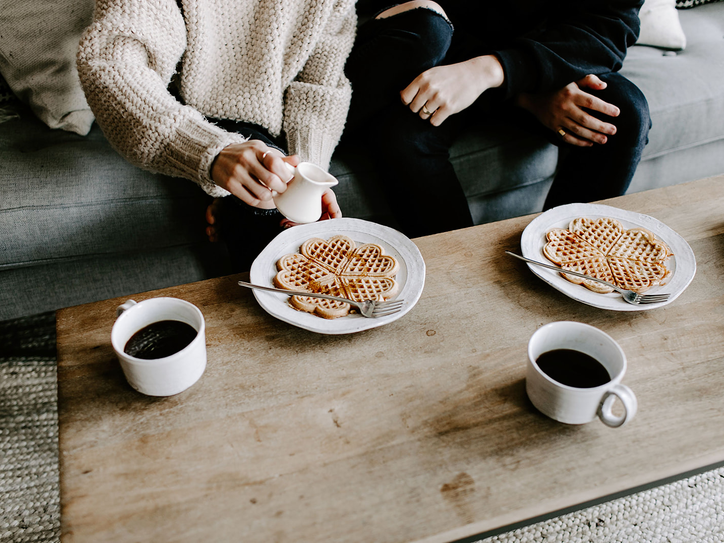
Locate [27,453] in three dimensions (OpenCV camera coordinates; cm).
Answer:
(-76, 41, 120)

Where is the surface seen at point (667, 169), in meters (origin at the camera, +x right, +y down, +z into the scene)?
(1.05, -0.35, 1.78)

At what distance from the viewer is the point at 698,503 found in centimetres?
109

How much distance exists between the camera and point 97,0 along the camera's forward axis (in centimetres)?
106

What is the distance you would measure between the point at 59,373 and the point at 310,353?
36 cm

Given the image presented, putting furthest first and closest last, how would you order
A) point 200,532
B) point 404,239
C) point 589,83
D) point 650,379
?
point 589,83 > point 404,239 > point 650,379 > point 200,532

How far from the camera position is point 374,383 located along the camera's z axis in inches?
28.9

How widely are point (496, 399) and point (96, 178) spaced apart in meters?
1.08

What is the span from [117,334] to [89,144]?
0.88 m

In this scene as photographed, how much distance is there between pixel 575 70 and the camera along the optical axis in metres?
1.29

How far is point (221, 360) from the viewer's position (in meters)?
0.77

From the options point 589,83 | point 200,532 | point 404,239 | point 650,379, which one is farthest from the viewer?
point 589,83

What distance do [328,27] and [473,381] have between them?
92 centimetres

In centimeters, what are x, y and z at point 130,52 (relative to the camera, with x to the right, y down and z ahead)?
(-46, -44, 105)

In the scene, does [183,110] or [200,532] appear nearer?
[200,532]

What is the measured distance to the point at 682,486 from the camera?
111 centimetres

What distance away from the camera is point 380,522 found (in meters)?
0.58

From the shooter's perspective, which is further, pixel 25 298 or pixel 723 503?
pixel 25 298

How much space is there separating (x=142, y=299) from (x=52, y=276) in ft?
2.23

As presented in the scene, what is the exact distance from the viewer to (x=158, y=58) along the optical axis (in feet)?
3.57

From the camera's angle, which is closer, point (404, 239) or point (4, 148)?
point (404, 239)

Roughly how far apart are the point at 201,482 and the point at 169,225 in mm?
858

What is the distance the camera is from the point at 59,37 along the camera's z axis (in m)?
1.39
